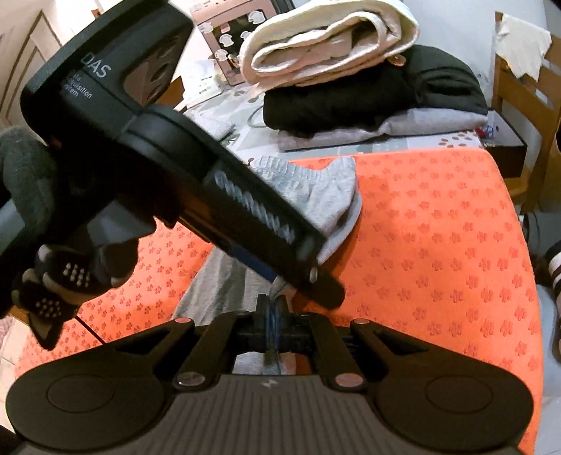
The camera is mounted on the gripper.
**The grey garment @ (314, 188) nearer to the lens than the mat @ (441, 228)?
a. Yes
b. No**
b

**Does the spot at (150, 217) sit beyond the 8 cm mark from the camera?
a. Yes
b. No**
a

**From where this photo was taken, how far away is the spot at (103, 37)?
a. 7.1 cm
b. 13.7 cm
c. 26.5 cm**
a

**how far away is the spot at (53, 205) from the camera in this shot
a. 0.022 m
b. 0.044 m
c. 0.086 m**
c

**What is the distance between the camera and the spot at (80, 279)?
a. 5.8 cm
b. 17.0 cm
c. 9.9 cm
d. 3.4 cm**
c

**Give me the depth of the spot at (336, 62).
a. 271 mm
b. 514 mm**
a

